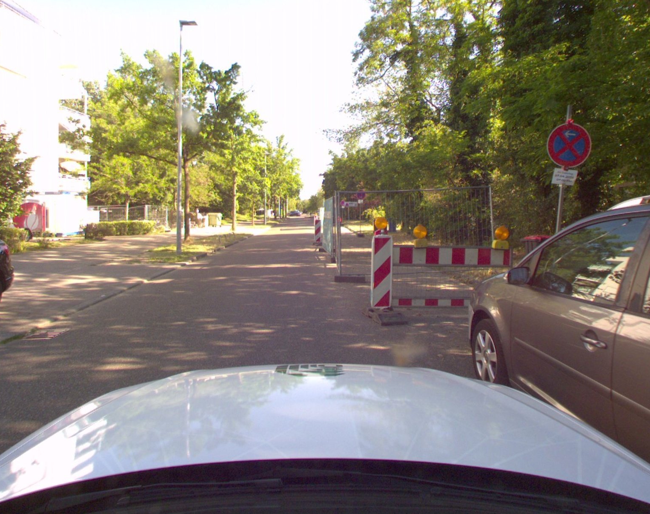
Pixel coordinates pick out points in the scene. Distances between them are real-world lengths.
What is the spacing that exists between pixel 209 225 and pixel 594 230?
41.4m

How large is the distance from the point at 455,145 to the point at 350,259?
15.7 ft

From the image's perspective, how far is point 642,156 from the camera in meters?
6.18

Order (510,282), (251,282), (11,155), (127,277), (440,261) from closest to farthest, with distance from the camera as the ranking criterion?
1. (510,282)
2. (440,261)
3. (251,282)
4. (127,277)
5. (11,155)

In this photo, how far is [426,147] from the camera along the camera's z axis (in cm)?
1620

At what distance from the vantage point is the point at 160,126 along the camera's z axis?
18.0m

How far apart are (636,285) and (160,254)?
15.0 meters

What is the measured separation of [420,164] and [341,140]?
846 centimetres

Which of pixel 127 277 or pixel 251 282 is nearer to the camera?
pixel 251 282

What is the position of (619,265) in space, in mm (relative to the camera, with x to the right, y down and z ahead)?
(1517, 34, 2248)

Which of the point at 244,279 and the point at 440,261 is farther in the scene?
the point at 244,279

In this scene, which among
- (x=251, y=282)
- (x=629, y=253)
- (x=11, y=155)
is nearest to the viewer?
(x=629, y=253)

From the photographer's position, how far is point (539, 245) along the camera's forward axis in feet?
9.98

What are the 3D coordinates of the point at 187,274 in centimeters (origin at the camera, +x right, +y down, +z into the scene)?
(-373, 44, 1100)

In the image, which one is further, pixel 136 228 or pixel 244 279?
pixel 136 228

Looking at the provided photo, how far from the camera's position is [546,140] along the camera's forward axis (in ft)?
18.8

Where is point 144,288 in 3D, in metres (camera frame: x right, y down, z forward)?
(-3.94, 0.67, 8.90)

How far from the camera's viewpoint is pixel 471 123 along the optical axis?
14.3 meters

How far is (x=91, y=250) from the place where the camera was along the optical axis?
15.9 meters

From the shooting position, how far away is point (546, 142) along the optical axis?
5719mm

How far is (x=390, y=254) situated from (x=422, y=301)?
35.4 inches

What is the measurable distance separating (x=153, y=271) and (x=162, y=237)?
14.3 m

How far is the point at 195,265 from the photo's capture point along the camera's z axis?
12724mm
